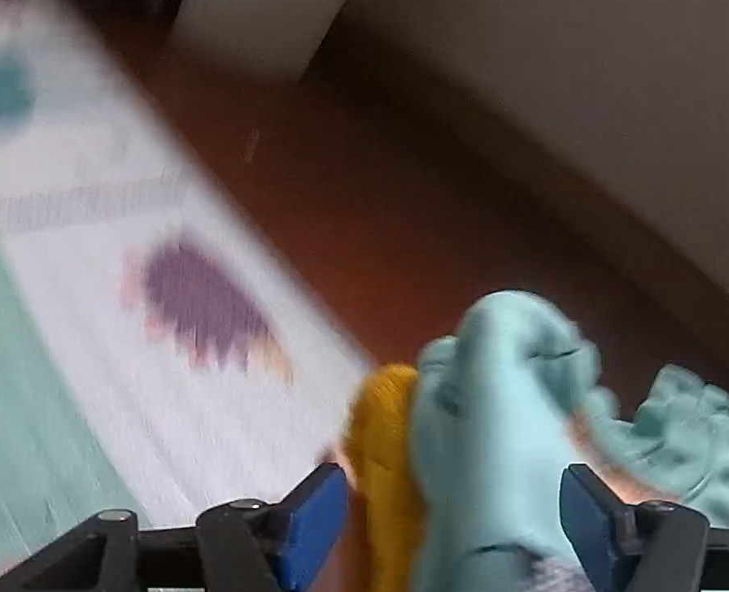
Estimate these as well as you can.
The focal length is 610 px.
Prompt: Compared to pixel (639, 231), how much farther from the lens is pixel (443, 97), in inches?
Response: 6 in

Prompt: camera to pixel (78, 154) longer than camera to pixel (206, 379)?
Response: yes

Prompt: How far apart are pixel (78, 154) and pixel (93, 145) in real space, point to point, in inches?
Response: 1 in

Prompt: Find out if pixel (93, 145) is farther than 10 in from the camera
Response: yes

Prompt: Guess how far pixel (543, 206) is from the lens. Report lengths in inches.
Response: 40 in

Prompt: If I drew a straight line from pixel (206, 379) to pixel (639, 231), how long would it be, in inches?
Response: 32 in

